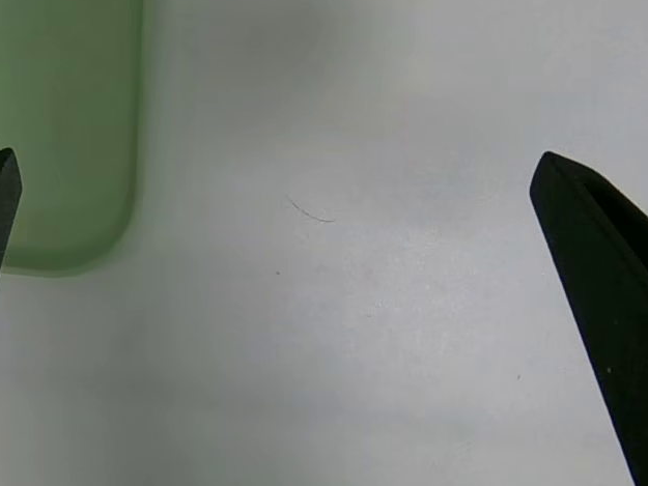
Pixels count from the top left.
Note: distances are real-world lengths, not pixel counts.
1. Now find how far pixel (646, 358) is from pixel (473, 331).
Approx. 16.7 cm
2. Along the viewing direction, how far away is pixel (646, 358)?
Approx. 10.1 cm
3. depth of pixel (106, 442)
Approx. 26.3 cm
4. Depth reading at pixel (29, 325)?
Approx. 25.2 cm
